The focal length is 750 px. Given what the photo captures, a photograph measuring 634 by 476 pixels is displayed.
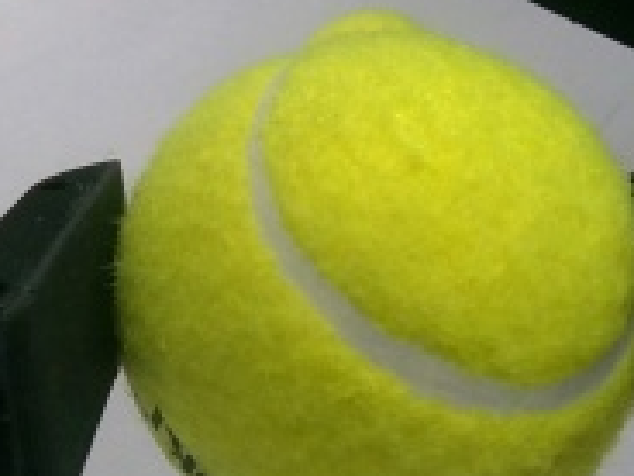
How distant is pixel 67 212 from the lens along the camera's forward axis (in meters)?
0.086

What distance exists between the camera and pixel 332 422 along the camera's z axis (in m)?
0.064

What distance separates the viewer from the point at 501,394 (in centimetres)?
6.4

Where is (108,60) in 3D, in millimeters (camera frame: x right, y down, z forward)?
(-97, -82, 355)

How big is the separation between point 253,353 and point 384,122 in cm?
2.4

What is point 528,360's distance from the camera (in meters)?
0.064

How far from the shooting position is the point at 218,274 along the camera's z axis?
0.067 meters

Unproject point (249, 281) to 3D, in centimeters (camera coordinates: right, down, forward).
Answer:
(-0.6, 0.4, 6.5)

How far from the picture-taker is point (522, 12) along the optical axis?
45.6cm

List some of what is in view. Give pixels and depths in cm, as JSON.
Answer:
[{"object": "yellow tennis ball", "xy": [380, 288], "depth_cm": 6.3}]

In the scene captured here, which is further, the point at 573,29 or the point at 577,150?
the point at 573,29

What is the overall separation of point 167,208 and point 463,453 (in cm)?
3.6

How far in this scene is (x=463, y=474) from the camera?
0.065 m

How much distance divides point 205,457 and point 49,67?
310 mm

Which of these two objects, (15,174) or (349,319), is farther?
(15,174)

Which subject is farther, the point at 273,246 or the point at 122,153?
the point at 122,153

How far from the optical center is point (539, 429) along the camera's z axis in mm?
66
